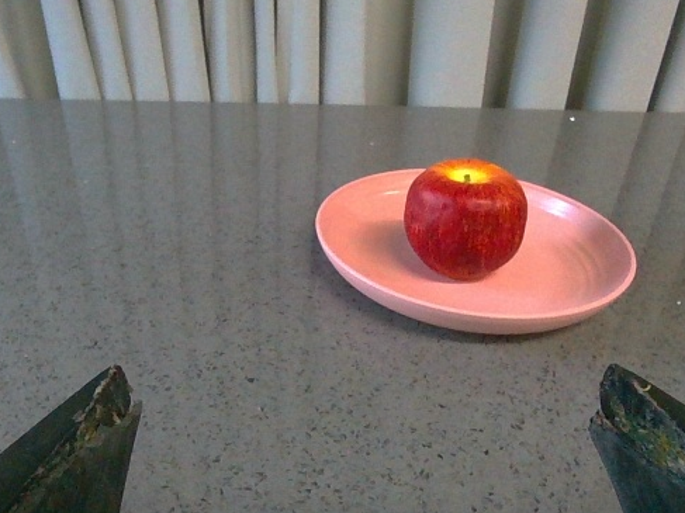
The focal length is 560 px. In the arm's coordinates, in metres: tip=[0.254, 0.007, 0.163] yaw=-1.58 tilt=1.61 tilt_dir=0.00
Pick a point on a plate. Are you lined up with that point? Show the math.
Plate: at (573, 264)
Going straight down, the gripper lands: below the image
Error right in the image ≈ 0.166 m
Error up in the image ≈ 0.234 m
Image right, in the arm's axes = (cos(yaw), sin(yaw)) = (cos(-1.58), sin(-1.58)) = (-0.009, -1.000)
Image up, in the arm's axes = (-sin(yaw), cos(yaw)) = (1.000, -0.009)
Move = error right × image right + error up × image up = 0.166 × (-0.009, -1.000) + 0.234 × (1.000, -0.009) = (0.233, -0.168) m
Goal = tip + move = (0.254, 0.007) + (0.233, -0.168) = (0.487, -0.161) m
Length of the move = √(0.233² + (-0.168)²) = 0.287 m
Lined up (within 0.02 m)? 0.287 ≥ 0.02, so no
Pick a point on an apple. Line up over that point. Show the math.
Apple: at (466, 204)
Going straight down, the gripper lands: below the image
Error right in the image ≈ 0.081 m
Error up in the image ≈ 0.206 m
Image right, in the arm's axes = (cos(yaw), sin(yaw)) = (cos(-1.58), sin(-1.58)) = (-0.009, -1.000)
Image up, in the arm's axes = (-sin(yaw), cos(yaw)) = (1.000, -0.009)
Move = error right × image right + error up × image up = 0.081 × (-0.009, -1.000) + 0.206 × (1.000, -0.009) = (0.205, -0.083) m
Goal = tip + move = (0.254, 0.007) + (0.205, -0.083) = (0.459, -0.076) m
Length of the move = √(0.205² + (-0.083)²) = 0.221 m
Lined up already (within 0.02 m)? 0.221 ≥ 0.02, so no
